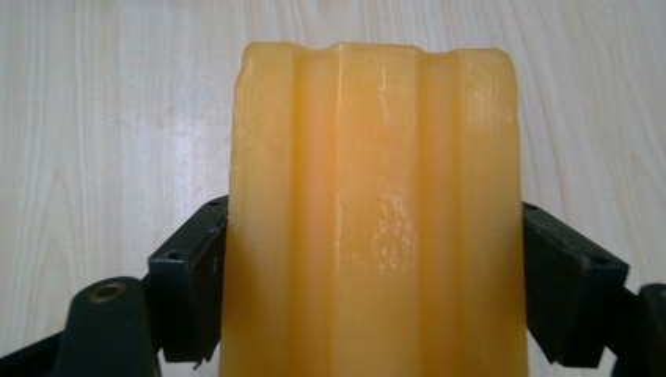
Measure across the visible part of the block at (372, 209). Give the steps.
True size ~ 6.5 cm
Endpoints: (230, 209), (522, 209)
Apparent size = 522 - 230 = 292 px
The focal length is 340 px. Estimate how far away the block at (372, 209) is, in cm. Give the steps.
Distance = focal length * true size / apparent size = 340 * 6.5 / 292 = 7.6 cm
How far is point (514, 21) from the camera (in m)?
0.23
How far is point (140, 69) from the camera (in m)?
0.22
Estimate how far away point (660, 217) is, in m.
0.21
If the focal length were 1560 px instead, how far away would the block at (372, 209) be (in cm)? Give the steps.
Distance = focal length * true size / apparent size = 1560 * 6.5 / 292 = 34.7 cm
